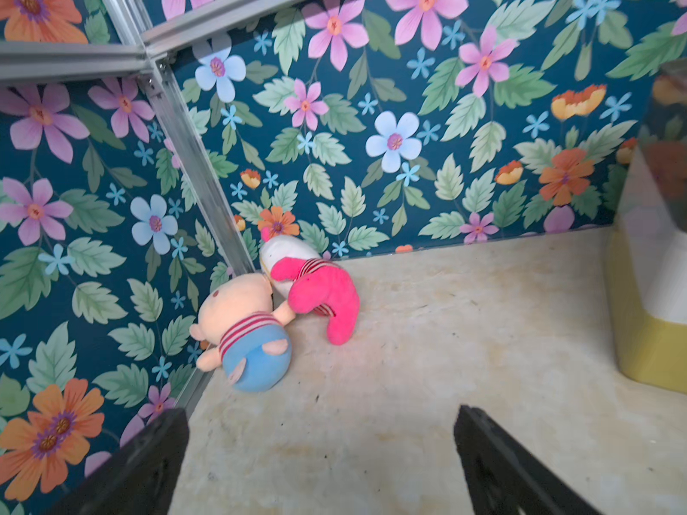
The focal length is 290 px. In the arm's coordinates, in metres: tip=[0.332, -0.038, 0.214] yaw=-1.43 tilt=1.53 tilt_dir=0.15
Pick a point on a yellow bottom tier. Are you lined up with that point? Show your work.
Yellow bottom tier: at (656, 356)
Where the gripper would land, going straight down: below the picture
Offset right in the picture: about 0.251 m
Offset up in the picture: about 0.115 m
Picture right, in the arm's axes = (cos(yaw), sin(yaw)) = (cos(-1.43), sin(-1.43)) = (0.140, -0.990)
Picture up, in the arm's axes = (-sin(yaw), cos(yaw)) = (0.990, 0.140)
Move = offset right * picture right + offset up * picture up = 0.251 * (0.140, -0.990) + 0.115 * (0.990, 0.140) = (0.149, -0.232) m
Goal = tip + move = (0.332, -0.038) + (0.149, -0.232) = (0.481, -0.270) m
Length of the move = sqrt(0.149^2 + (-0.232)^2) = 0.276 m
Lined up (within 0.02 m)? 0.276 >= 0.02, so no
